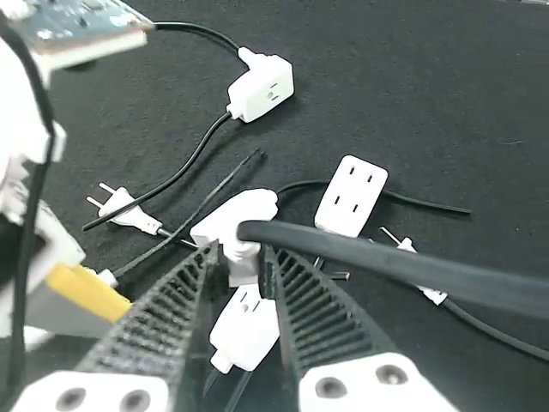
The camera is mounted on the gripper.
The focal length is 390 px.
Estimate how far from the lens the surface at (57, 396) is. Approximately 0.071 meters
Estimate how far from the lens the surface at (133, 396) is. Approximately 0.072 meters
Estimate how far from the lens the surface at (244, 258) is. Approximately 0.130 meters
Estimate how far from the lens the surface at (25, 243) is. Approximately 0.123 meters
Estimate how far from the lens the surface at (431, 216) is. Approximately 0.248 meters
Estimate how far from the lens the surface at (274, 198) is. Approximately 0.244 meters
